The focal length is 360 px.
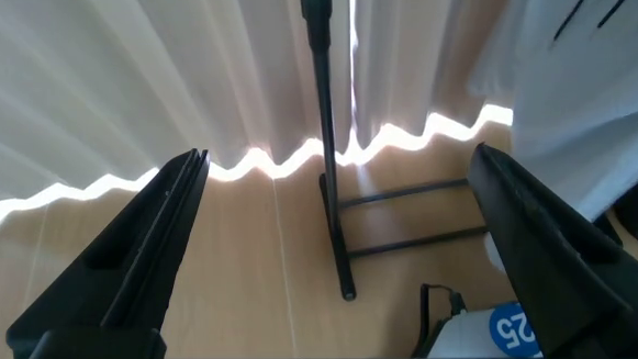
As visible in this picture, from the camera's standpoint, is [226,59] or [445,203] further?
[445,203]

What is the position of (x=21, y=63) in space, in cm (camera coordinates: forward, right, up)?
(68.1, -58.9, 23.0)

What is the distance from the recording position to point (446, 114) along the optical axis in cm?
107.8

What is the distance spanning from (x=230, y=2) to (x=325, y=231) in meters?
0.675

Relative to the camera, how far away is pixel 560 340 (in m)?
0.111

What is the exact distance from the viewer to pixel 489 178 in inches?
6.04

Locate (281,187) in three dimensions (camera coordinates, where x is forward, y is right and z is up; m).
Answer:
(1.152, -0.122, -0.023)

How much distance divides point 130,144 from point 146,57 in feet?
1.048

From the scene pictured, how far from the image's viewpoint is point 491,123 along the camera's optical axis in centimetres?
114.7

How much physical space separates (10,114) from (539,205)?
1.052 m

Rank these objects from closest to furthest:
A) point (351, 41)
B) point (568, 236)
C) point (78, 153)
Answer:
1. point (568, 236)
2. point (351, 41)
3. point (78, 153)

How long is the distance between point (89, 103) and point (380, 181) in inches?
31.53

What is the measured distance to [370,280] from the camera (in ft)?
3.330

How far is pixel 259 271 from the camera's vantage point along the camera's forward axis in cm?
105.6

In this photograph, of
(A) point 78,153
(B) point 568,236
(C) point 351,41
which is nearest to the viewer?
(B) point 568,236

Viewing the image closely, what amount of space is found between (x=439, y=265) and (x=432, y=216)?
139 mm

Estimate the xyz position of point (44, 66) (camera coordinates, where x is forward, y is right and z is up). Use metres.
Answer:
(0.695, -0.554, 0.228)

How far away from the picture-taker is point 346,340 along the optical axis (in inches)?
38.00

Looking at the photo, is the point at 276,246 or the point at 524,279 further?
the point at 276,246

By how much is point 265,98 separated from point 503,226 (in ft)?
2.608

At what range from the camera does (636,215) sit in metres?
0.963

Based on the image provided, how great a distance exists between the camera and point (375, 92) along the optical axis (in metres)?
0.938

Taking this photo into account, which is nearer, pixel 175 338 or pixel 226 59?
pixel 226 59
